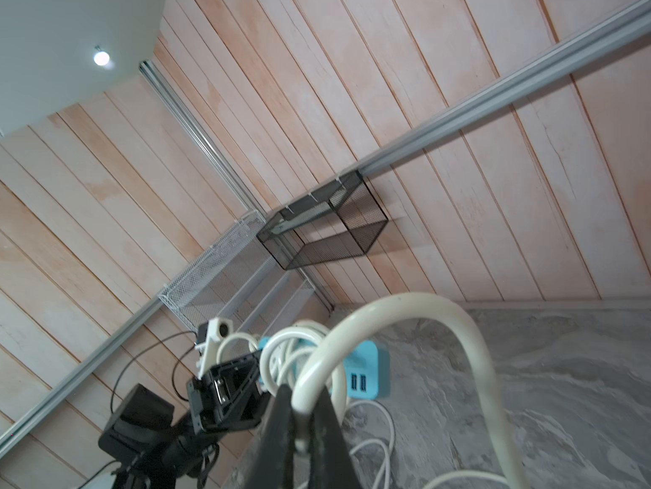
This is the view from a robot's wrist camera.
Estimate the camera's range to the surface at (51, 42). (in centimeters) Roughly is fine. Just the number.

51

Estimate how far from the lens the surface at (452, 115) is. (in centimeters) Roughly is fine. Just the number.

44

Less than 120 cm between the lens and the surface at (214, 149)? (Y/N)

Y

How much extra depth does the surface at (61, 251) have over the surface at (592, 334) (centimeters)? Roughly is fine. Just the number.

16

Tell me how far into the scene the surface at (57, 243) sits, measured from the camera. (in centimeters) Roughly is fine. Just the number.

63

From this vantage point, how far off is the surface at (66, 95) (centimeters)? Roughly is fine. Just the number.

65

